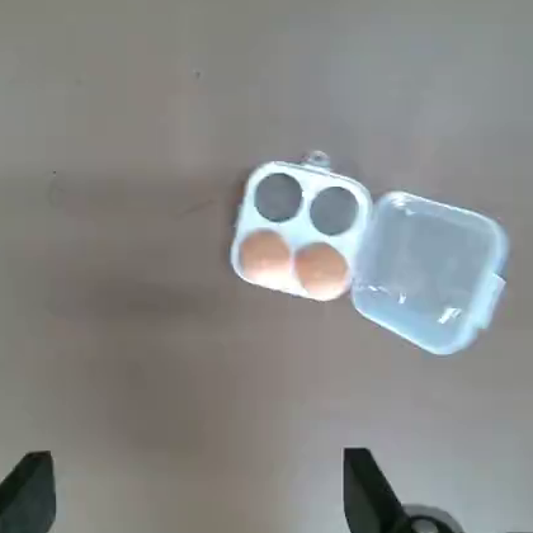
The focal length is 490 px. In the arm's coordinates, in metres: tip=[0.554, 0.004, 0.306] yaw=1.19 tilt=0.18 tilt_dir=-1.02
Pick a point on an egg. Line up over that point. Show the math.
Egg: at (322, 272)
Where the gripper would land: (254, 265)
Offset right in the image: about 0.054 m
Offset up in the image: about -0.003 m
Image right, in the arm's axes = (cos(yaw), sin(yaw)) = (cos(1.19), sin(1.19)) = (0.372, 0.928)
Image up, in the arm's axes = (-sin(yaw), cos(yaw)) = (-0.928, 0.372)
Move = offset right * image right + offset up * image up = 0.054 * (0.372, 0.928) + (-0.003) * (-0.928, 0.372) = (0.023, 0.049) m
New position = tip + move = (0.554, 0.004) + (0.023, 0.049) = (0.577, 0.053) m
Length of the move = sqrt(0.023^2 + 0.049^2) = 0.054 m
Lined up already (within 0.02 m)? 0.054 >= 0.02, so no
